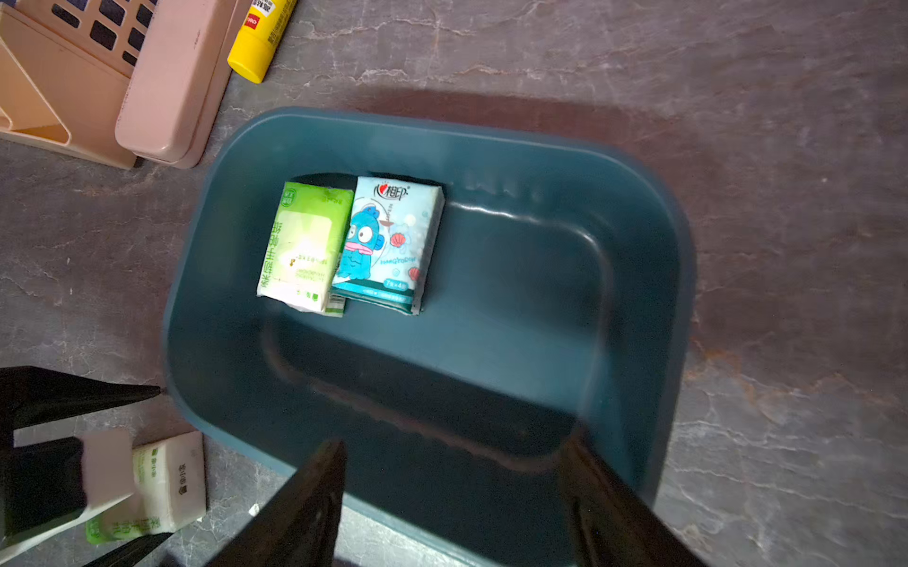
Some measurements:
**Question:** The gripper tips — how far from the yellow tube at (260, 34)?
**Answer:** Distance is 31.5cm.

